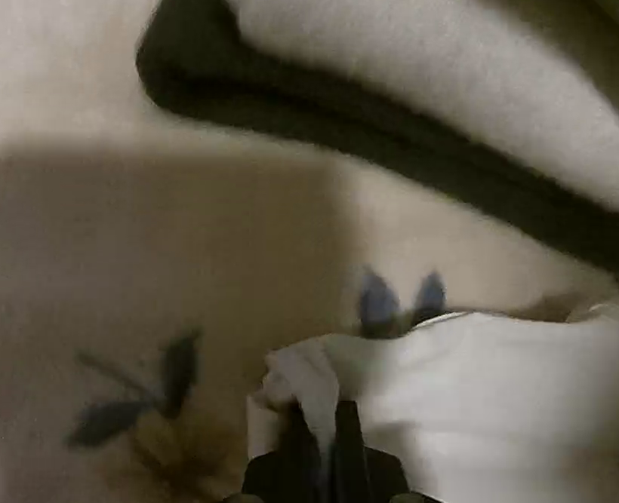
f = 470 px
Prompt: How far does the camera sit from pixel (352, 292)? No need to be exact.
Response: 6 inches

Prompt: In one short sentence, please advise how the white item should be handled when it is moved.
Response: It should be lifted slowly and gently so that the soft material does not slip or tear.

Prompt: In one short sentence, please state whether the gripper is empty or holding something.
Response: The gripper is holding a bunched-up portion of the white material.

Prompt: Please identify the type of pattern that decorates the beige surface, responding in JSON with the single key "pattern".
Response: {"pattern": "floral"}

Prompt: Under 7.8 inches from the camera, the small white garment at (503, 398)? True or false?
Response: true

